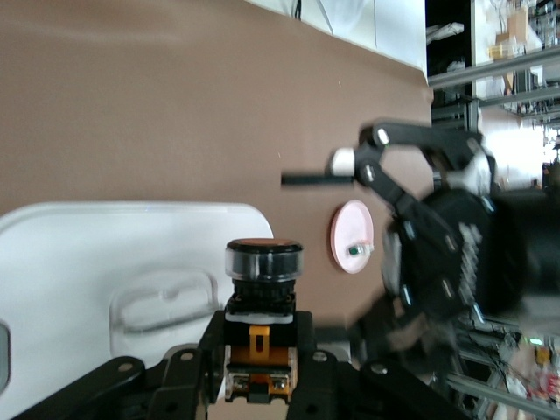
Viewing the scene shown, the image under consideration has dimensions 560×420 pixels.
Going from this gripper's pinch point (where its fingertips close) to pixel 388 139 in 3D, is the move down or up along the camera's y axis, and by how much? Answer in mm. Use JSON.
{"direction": "up", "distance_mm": 107}

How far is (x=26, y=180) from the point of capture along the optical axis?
393mm

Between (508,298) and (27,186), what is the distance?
1.582 ft

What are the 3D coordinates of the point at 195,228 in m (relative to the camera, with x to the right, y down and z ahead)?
(-0.100, 0.017, 0.387)

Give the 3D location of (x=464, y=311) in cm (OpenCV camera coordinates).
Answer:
(11.1, 6.0, 20.5)

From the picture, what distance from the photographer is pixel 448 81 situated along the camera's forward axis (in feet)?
4.247

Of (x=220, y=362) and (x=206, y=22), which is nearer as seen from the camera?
(x=220, y=362)

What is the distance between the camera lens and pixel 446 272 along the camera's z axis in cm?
20.8

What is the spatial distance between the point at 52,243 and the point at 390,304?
0.902 ft

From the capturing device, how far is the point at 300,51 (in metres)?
0.735

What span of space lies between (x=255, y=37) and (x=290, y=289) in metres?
0.617

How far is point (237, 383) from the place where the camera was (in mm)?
143

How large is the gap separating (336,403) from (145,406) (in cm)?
6.0

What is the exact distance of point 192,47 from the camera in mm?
545

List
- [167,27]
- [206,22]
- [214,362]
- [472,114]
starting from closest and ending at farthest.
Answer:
1. [214,362]
2. [167,27]
3. [206,22]
4. [472,114]

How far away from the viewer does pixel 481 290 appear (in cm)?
20.9

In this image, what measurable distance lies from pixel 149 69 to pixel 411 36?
0.990 meters

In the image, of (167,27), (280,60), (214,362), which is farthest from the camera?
(280,60)

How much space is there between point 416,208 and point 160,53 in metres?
0.467

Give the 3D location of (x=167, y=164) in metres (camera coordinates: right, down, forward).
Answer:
(-0.177, -0.076, 0.519)

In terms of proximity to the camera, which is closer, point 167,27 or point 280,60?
point 167,27

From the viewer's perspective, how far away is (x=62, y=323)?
0.290 m

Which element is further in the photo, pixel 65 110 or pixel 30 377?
pixel 65 110

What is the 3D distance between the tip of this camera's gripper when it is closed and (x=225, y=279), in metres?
0.260

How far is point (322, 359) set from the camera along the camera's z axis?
11.6 cm

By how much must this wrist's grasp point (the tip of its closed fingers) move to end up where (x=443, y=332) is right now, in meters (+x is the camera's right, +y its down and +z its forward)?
(0.109, 0.011, 0.044)

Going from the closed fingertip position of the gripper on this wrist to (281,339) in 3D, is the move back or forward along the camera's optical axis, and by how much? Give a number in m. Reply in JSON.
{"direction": "back", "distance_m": 0.023}
